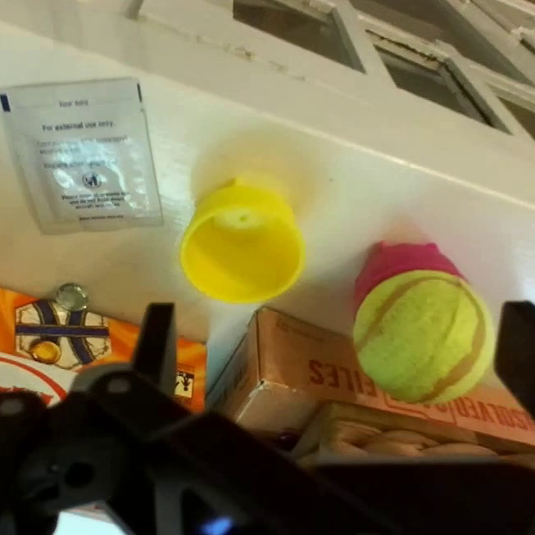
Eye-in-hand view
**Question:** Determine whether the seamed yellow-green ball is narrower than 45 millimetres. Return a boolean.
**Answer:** false

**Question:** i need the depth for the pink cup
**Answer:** 288 millimetres

